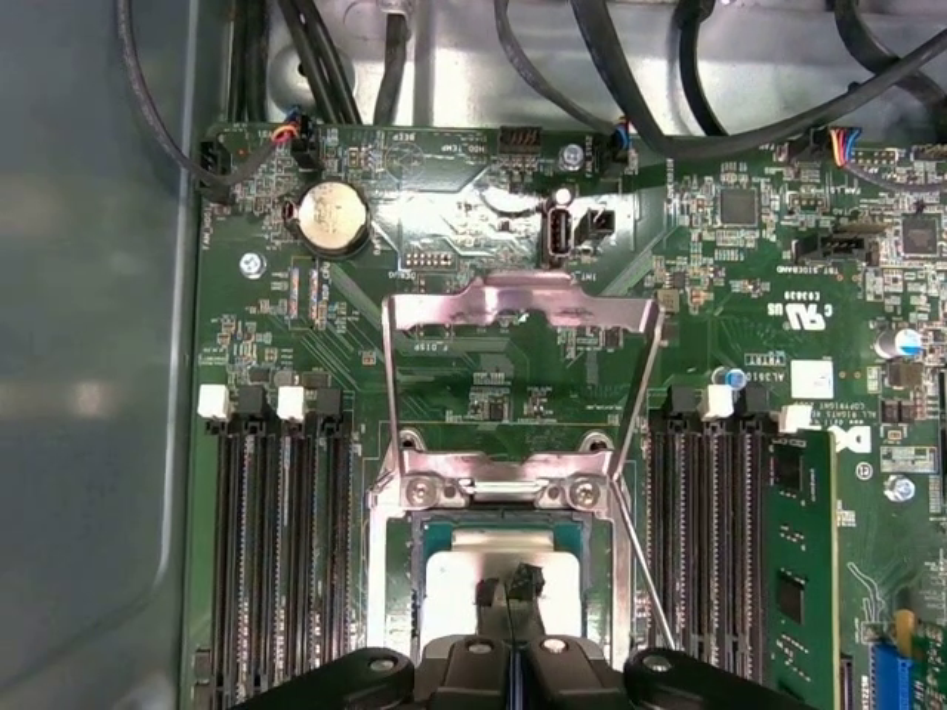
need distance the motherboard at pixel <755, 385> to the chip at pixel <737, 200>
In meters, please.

0.060

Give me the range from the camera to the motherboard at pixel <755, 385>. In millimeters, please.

161

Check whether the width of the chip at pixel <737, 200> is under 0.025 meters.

Yes.

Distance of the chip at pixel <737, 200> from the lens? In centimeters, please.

18.1

